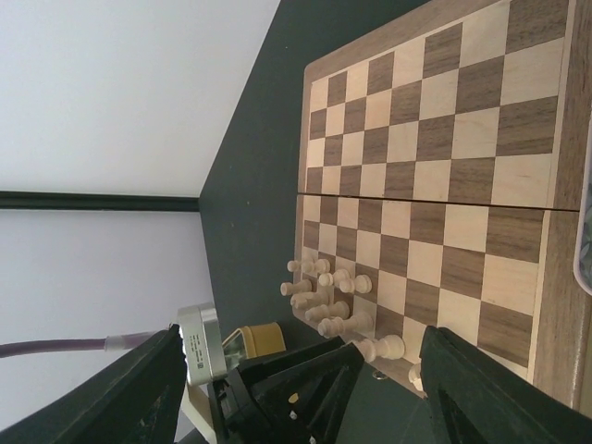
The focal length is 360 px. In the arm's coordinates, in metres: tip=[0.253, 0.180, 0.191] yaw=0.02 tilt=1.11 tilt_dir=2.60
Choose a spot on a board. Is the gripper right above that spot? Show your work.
Board: pixel (449, 116)
Going straight down, the gripper lands at: (585, 296)
Offset right in the picture ≈ -0.073 m
Offset up in the picture ≈ 0.109 m
Picture right, in the arm's axes = (cos(yaw), sin(yaw)) = (cos(0.02), sin(0.02)) = (1.000, 0.020)
Picture up, in the arm's axes = (-sin(yaw), cos(yaw)) = (-0.020, 1.000)
Move = offset right × picture right + offset up × picture up = -0.073 × (1.000, 0.020) + 0.109 × (-0.020, 1.000) = (-0.075, 0.108) m
New position = tip + move = (0.253, 0.180) + (-0.075, 0.108) = (0.178, 0.288) m
Length of the move = √((-0.075)² + 0.108²) = 0.131 m
Lined up (within 0.02 m)? 0.131 ≥ 0.02, so no
